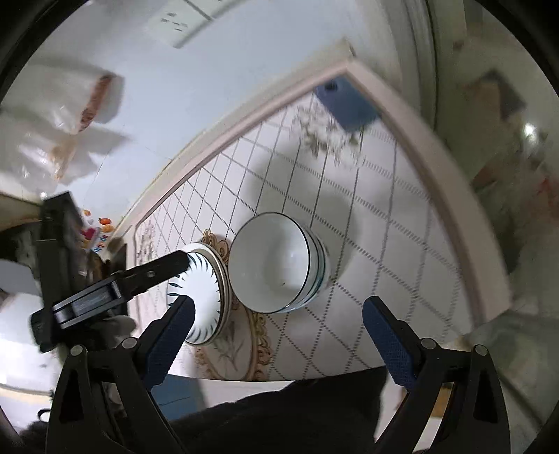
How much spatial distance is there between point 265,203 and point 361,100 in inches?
10.51

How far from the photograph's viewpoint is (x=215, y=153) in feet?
1.662

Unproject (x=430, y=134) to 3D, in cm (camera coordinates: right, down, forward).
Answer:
(23.7, -15.8, 24.5)

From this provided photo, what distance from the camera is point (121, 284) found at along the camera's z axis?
0.129 metres

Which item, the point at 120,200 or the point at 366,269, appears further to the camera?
the point at 120,200

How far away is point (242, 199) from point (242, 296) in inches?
8.65

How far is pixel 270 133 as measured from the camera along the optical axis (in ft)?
1.363

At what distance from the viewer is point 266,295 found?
0.909 ft

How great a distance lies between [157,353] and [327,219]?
0.944 ft

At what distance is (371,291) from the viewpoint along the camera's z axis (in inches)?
10.34

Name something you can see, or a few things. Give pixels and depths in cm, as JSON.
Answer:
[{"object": "table", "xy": [401, 217], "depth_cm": 25.8}, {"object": "phone", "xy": [349, 105], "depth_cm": 32.4}, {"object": "bowls", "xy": [280, 265], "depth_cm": 29.9}, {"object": "plates", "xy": [204, 300], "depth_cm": 39.9}, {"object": "wall", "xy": [210, 70], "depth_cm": 33.3}]

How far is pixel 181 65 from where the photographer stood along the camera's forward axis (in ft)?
0.973

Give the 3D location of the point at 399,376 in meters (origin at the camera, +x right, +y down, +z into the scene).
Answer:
(0.050, 0.058, 0.065)

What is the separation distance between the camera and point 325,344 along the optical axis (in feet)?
0.915

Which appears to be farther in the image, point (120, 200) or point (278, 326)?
point (120, 200)

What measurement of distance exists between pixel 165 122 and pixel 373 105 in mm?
462

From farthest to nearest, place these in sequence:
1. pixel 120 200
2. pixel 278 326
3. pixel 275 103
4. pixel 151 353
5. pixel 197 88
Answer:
pixel 120 200
pixel 275 103
pixel 197 88
pixel 278 326
pixel 151 353

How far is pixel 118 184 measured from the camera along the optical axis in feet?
1.770
